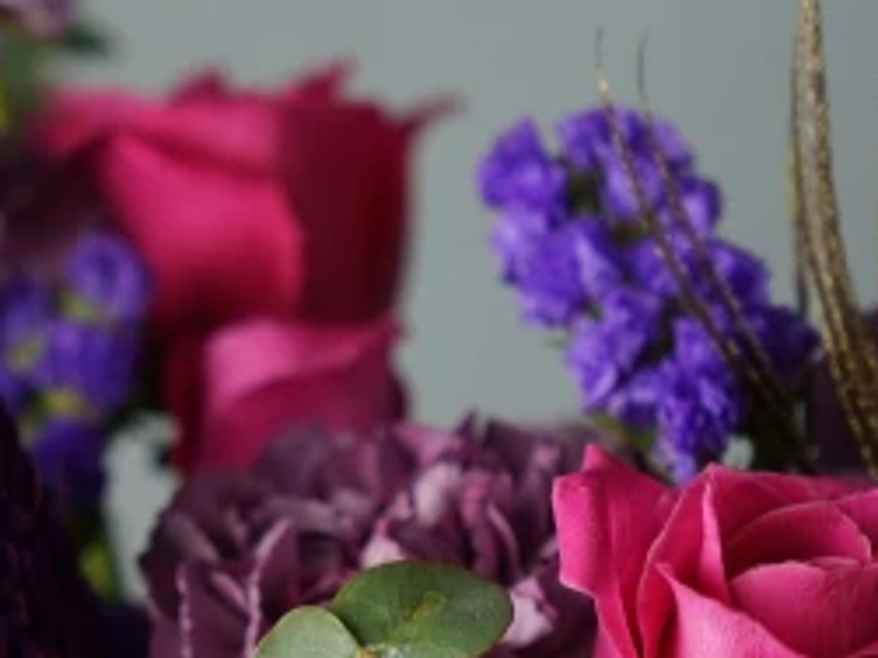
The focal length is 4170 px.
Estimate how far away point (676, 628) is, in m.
0.454
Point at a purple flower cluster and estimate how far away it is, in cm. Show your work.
Pixel: (334, 540)
Opposite edges: (152, 624), (571, 467)
Span in the image = sqrt((571 - 152)^2 + (624 - 467)^2) = 447 px
Real span: about 5.5 cm
Distance from the camera = focal length * real span / span in the image = 4170 * 5.5 / 447 = 51.3 cm
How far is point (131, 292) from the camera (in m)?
0.588
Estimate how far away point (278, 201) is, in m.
0.592
